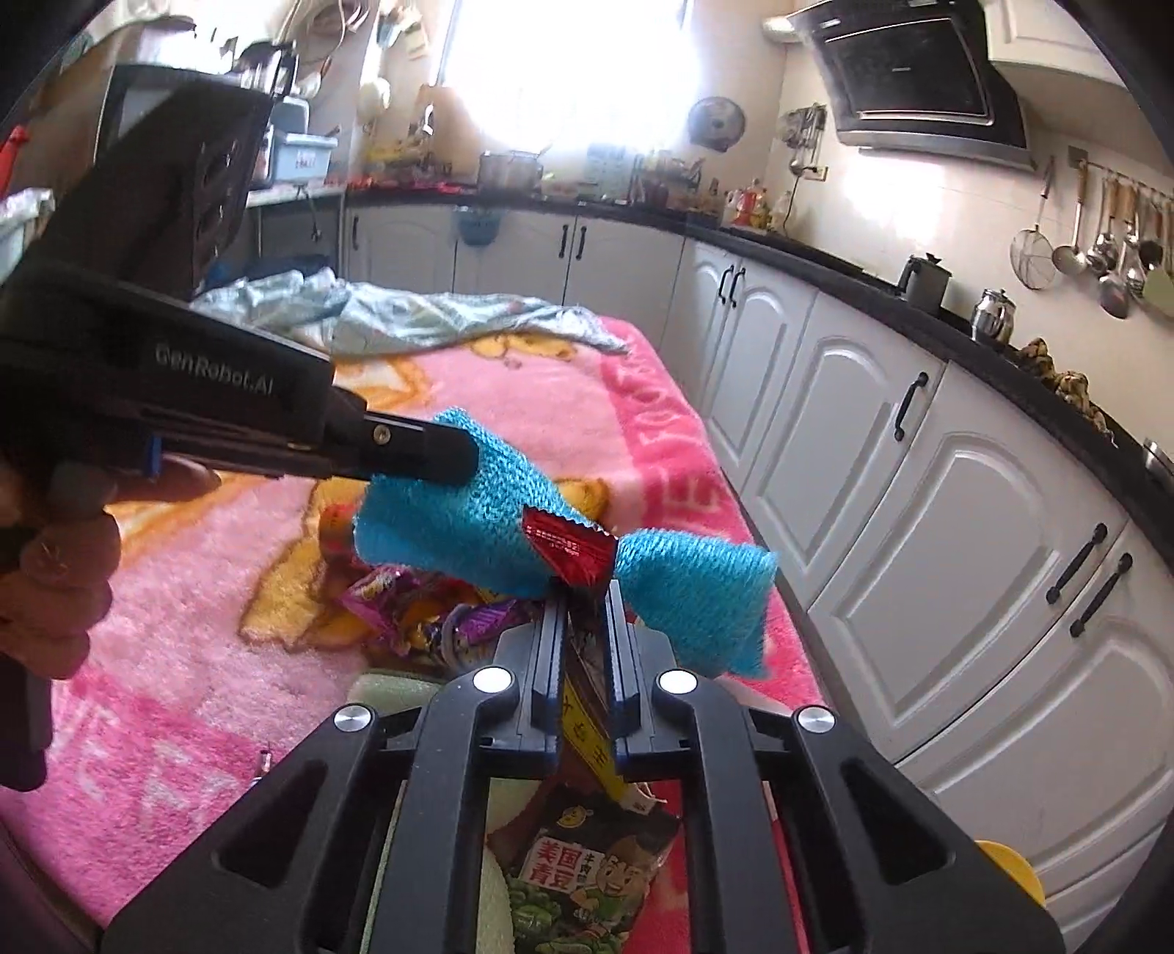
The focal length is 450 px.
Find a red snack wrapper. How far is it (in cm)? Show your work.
Position in the image: (580, 555)
Edges: (556, 574), (574, 521)
Apparent size = sqrt((574 - 556)^2 + (574 - 521)^2) = 56 px
Physical size: about 1.4 cm
Depth = focal length * physical size / apparent size = 450 * 1.4 / 56 = 11.2 cm
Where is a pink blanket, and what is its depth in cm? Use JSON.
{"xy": [221, 650], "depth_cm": 15.6}
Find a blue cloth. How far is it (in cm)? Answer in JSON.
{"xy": [695, 588], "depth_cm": 14.8}
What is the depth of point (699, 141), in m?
1.662
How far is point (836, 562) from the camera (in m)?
0.787
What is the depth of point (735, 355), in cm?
121.9
